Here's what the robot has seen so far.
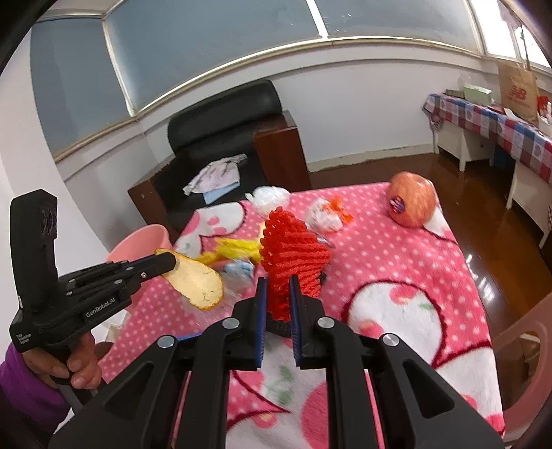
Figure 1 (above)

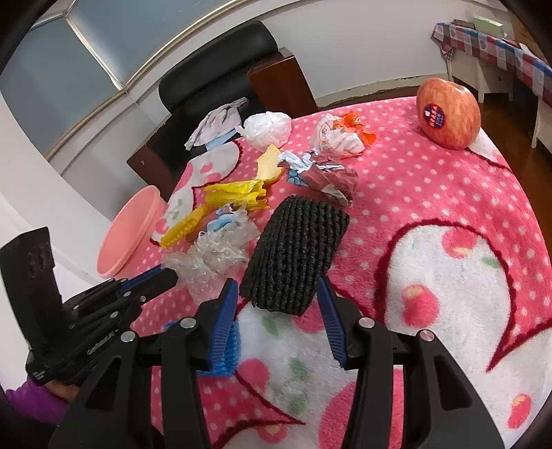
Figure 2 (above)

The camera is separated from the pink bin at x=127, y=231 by 1.4 feet.
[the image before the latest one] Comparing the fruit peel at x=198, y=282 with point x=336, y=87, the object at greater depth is point x=336, y=87.
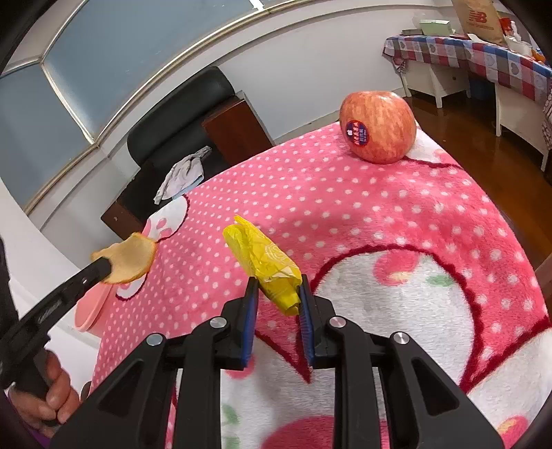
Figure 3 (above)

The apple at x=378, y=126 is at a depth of 0.5 feet.
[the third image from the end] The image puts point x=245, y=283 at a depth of 0.9 feet.
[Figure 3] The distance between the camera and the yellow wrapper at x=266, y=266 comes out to 0.4 feet.
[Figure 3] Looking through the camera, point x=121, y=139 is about 3.9 feet away.
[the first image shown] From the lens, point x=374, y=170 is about 4.7 feet away.
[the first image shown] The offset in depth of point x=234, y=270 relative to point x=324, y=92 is -3.2 feet.
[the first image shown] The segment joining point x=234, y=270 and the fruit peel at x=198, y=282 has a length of 0.3 feet.
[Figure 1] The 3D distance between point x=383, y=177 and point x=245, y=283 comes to 4.6 feet.
